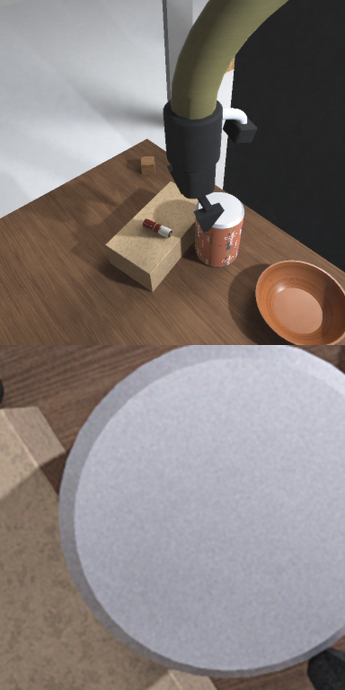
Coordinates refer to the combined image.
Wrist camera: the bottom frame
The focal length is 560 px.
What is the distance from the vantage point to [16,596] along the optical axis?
178 millimetres

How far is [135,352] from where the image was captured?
21.5 cm

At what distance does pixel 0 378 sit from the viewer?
215 millimetres

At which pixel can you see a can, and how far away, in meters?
[232,507], 0.116 meters

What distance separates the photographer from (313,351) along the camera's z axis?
0.217 meters

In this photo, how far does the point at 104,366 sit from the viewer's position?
21.6 cm
